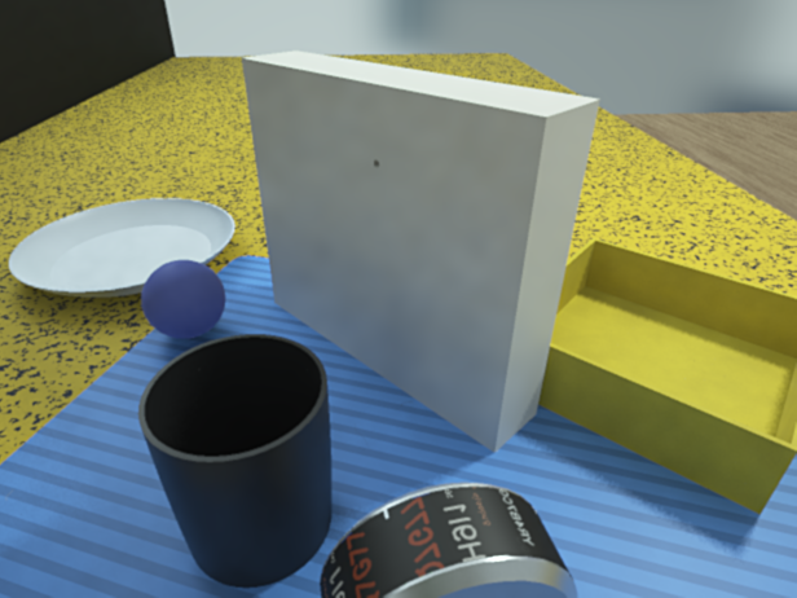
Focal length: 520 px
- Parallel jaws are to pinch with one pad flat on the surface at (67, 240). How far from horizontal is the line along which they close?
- About 56 degrees.
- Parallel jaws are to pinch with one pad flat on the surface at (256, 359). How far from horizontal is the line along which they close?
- About 1 degree.
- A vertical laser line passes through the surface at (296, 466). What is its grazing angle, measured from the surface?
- About 1 degree.
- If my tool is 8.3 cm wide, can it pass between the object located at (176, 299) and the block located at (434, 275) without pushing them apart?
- No.
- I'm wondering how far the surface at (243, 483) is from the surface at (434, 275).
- About 13.8 cm.
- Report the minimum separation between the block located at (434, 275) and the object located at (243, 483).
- About 7.8 cm.
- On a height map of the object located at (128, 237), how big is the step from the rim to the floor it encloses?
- About 2.0 cm.
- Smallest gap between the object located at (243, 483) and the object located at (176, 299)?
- About 11.1 cm.
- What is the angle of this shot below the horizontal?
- About 33 degrees.
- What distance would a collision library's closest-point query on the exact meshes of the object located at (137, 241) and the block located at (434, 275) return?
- About 6.9 cm.
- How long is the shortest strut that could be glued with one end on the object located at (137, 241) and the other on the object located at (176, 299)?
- About 2.3 cm.
